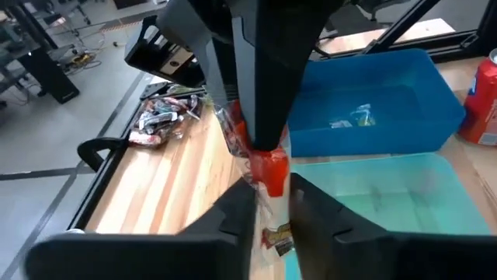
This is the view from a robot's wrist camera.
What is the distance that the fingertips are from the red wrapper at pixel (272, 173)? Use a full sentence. Measured from the fingertips, the red wrapper at pixel (272, 173) is 18 mm away.
